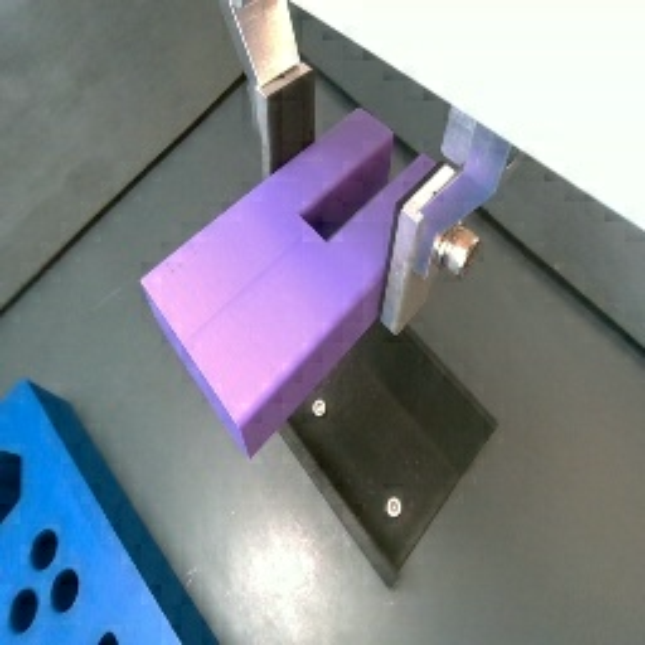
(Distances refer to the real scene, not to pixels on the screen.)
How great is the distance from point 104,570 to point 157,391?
0.378 ft

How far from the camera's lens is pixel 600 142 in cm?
6.0

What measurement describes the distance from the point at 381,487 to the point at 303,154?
0.629 feet

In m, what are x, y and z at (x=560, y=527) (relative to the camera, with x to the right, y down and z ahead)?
(0.166, 0.103, 0.264)

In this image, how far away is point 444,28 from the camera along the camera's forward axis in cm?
7.1

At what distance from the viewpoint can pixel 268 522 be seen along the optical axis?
0.29 metres

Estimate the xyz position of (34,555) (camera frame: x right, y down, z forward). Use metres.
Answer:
(-0.183, 0.113, 0.254)

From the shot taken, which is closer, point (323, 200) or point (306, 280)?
point (306, 280)

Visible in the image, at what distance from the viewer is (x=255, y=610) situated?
27.1 cm

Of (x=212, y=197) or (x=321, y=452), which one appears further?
(x=212, y=197)

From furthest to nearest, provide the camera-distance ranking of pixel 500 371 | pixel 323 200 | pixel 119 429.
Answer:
pixel 119 429 → pixel 500 371 → pixel 323 200

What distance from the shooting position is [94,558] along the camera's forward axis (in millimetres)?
247

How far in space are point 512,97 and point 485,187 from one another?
1.51 inches

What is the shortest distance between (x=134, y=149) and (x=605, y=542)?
1.543 feet

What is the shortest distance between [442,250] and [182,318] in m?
0.08

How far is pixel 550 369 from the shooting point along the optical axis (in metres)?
0.30

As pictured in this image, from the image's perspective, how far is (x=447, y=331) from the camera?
0.32 m

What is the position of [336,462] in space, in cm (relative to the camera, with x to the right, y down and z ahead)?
(1.6, 7.5, 29.0)

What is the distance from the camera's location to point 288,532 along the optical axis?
285 millimetres

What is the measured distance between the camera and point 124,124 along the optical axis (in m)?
0.39

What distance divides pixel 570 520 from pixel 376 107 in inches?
12.17

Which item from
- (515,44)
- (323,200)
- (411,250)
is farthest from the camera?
(323,200)

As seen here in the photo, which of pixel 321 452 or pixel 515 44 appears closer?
pixel 515 44
